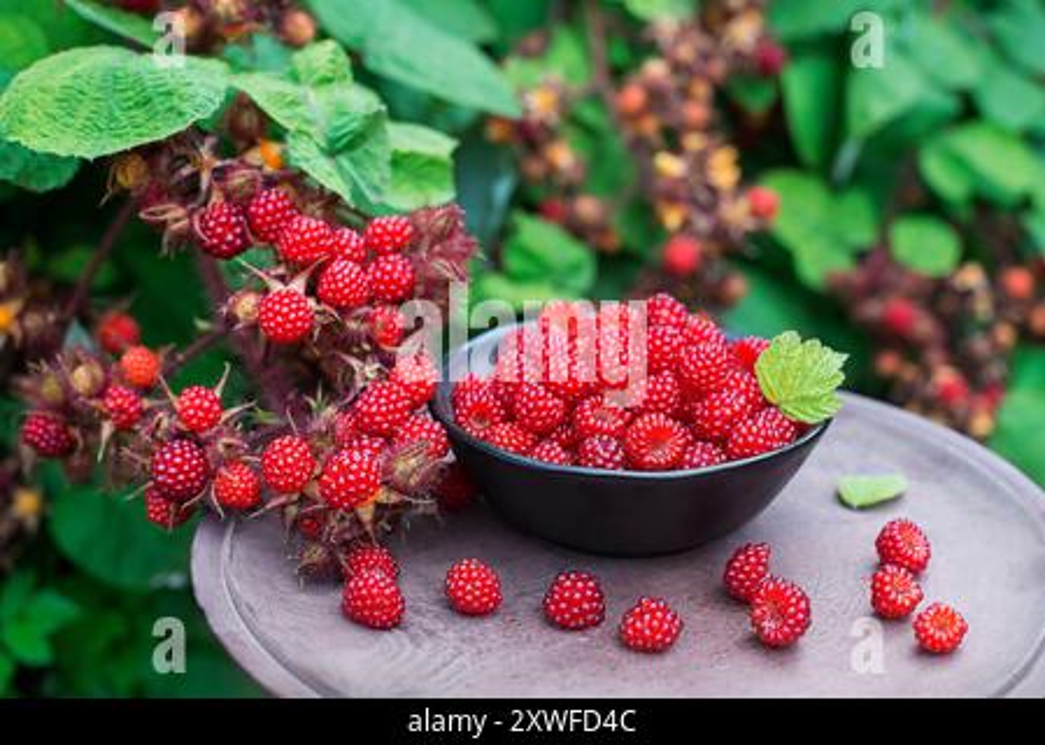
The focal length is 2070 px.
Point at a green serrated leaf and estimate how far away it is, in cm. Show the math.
Position in the image: (801, 378)
Endpoints: (769, 345), (836, 410)
Size in pixels = sqrt((836 - 769)^2 + (410 - 345)^2) = 93 px
Real size: about 2.9 cm
Distance from the camera = focal length * real size / size in pixels = 2070 * 2.9 / 93 = 64.5 cm
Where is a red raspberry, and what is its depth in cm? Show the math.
Position in the image: (759, 434)
Endpoints: (727, 448), (792, 422)
Size in pixels = sqrt((792 - 727)^2 + (448 - 422)^2) = 70 px
Real size: about 2.1 cm
Distance from the camera = focal length * real size / size in pixels = 2070 * 2.1 / 70 = 62.1 cm
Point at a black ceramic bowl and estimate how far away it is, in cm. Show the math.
Position in the image: (615, 494)
Endpoints: (457, 452), (764, 508)
Size in pixels = sqrt((764 - 457)^2 + (508 - 452)^2) = 312 px
Real size: about 9.4 cm
Distance from the camera = focal length * real size / size in pixels = 2070 * 9.4 / 312 = 62.4 cm
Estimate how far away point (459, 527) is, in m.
0.666
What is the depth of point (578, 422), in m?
0.628
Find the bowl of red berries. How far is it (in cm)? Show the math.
Position in the image: (634, 424)
Endpoints: (448, 424), (829, 420)
Size in pixels = sqrt((829 - 448)^2 + (424 - 420)^2) = 381 px
Real size: about 11.6 cm
Distance from the camera = focal length * real size / size in pixels = 2070 * 11.6 / 381 = 63.0 cm
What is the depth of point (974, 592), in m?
0.635
